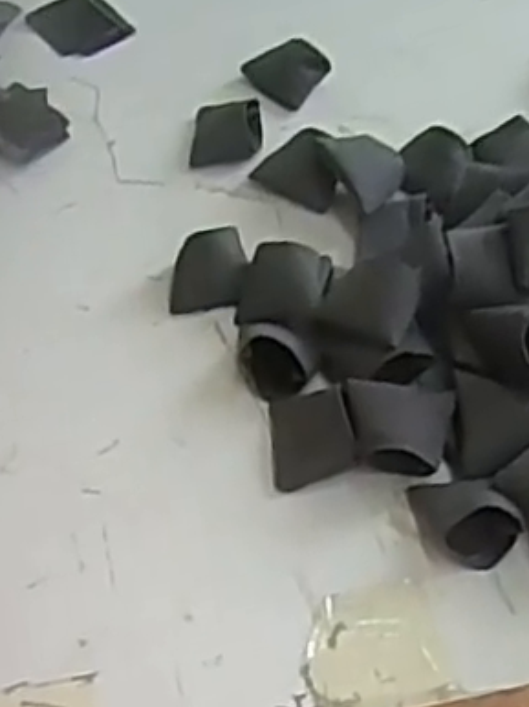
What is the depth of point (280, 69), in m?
0.60
